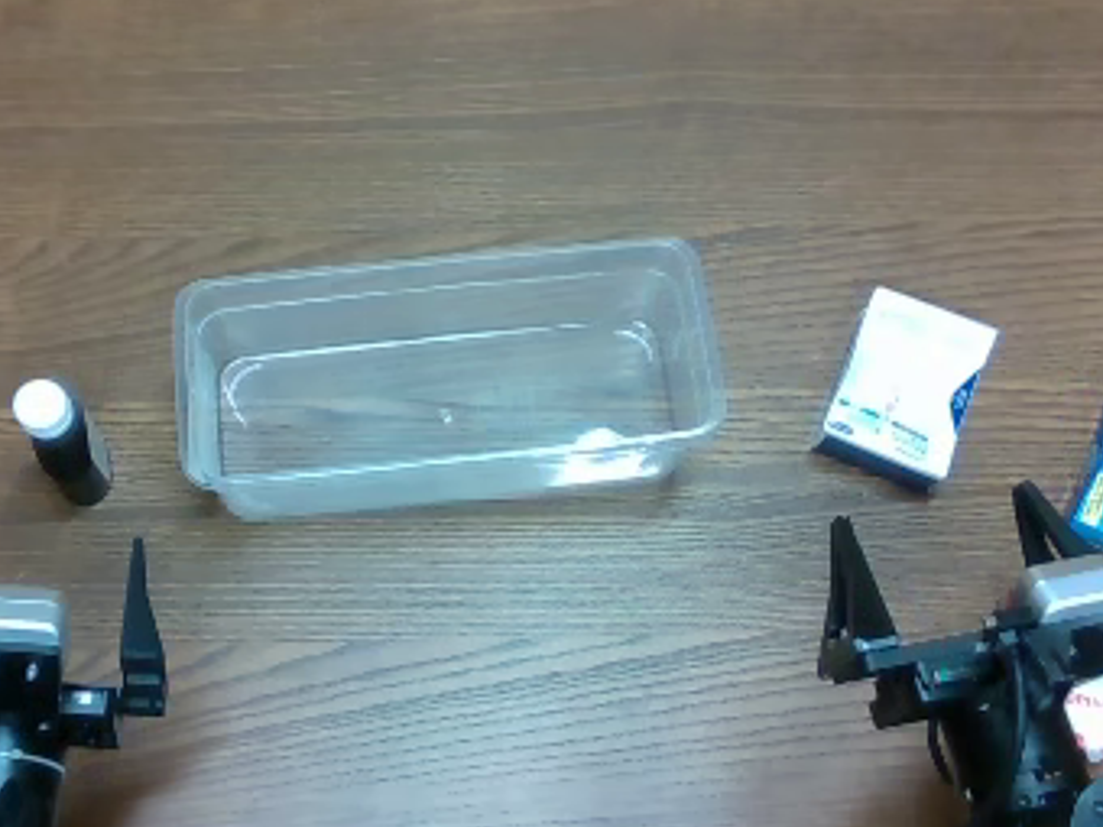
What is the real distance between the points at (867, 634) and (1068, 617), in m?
0.12
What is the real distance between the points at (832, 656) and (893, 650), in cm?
5.0
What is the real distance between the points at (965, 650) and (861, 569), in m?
0.06
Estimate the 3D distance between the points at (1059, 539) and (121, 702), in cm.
46.8
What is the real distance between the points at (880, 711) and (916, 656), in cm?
5.1
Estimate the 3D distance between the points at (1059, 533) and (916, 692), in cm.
11.7
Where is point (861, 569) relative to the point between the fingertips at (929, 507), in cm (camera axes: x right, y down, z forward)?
-4.4, 2.8, -3.3
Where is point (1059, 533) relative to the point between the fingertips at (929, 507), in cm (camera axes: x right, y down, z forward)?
5.4, 1.1, -2.7
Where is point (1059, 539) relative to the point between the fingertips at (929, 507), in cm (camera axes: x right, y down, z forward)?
5.4, 1.4, -2.8
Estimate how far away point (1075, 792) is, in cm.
60.0
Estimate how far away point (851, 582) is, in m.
0.71
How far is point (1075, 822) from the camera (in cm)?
59.1
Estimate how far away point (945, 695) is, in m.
0.68
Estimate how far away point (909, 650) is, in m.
0.68
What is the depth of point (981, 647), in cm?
68.4
